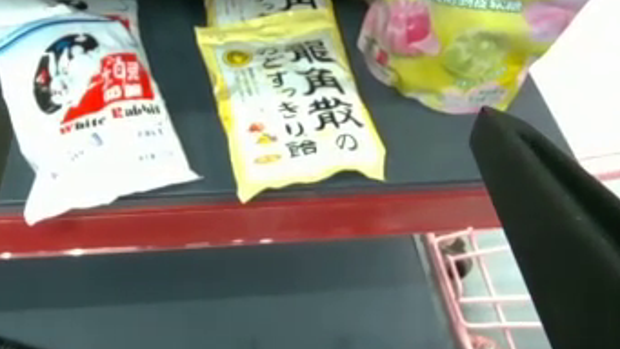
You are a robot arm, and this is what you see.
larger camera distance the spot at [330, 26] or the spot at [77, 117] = the spot at [330, 26]
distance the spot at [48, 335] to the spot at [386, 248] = 0.47 m
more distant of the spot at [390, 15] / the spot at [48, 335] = the spot at [48, 335]
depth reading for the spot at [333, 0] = 0.62 m
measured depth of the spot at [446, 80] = 0.53 m
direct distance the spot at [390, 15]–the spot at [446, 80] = 0.07 m
